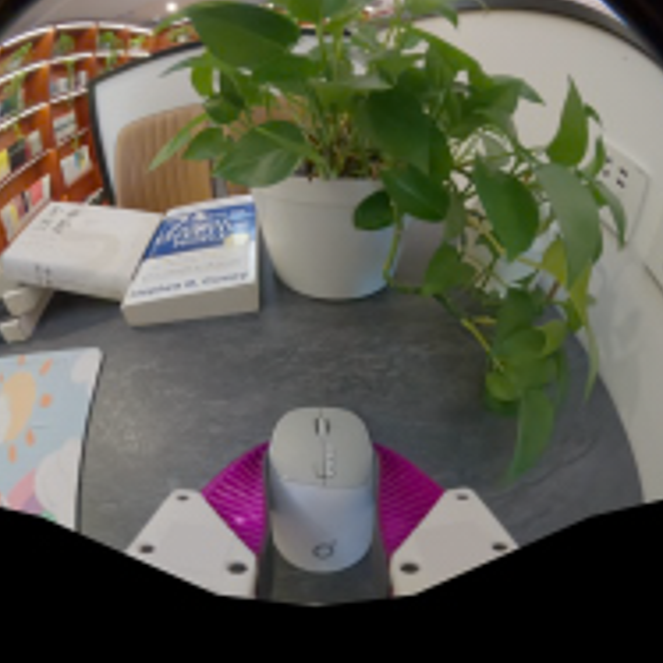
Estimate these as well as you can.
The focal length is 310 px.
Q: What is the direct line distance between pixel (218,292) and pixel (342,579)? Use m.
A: 0.243 m
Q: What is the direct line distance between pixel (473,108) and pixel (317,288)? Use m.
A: 0.203 m
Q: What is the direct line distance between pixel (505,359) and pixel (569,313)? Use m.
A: 0.059 m
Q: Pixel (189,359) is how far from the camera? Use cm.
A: 24.2 cm
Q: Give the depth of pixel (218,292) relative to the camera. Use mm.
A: 260 mm
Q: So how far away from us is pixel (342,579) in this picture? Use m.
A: 0.137 m
